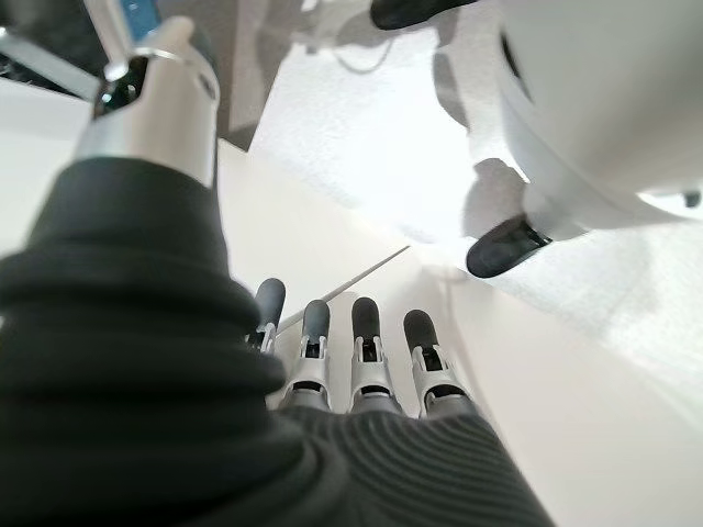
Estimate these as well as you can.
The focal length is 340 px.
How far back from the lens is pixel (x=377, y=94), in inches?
That's 23.1 in.
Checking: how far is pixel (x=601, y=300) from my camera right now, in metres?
I'd estimate 0.508 m.
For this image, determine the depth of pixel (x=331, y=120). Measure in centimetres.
It's roughly 61.4 cm from the lens.
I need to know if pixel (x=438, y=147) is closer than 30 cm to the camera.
no
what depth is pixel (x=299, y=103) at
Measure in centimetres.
Pixel (x=299, y=103) sits about 63.3 cm away.
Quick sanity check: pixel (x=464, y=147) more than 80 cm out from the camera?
no
